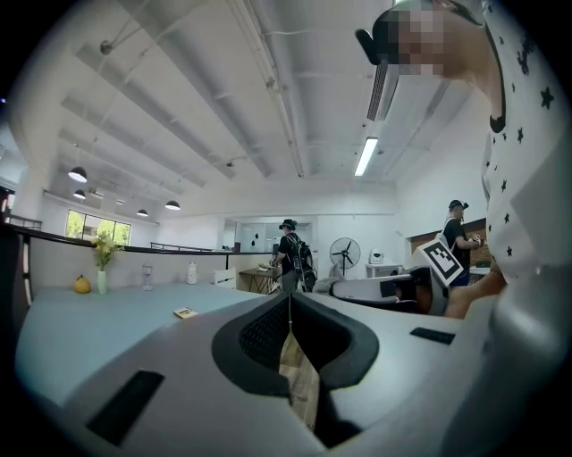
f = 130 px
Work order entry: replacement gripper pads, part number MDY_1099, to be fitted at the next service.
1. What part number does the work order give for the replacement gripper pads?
The part number for the replacement gripper pads is MDY_1099.
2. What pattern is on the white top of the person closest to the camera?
Black stars
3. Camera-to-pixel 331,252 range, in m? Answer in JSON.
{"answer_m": 3.34}
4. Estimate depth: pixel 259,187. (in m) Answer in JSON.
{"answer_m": 4.45}
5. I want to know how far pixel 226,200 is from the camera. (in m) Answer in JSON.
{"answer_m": 4.60}
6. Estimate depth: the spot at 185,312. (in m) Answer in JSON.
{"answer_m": 0.45}
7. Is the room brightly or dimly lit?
Brightly lit
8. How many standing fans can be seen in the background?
One
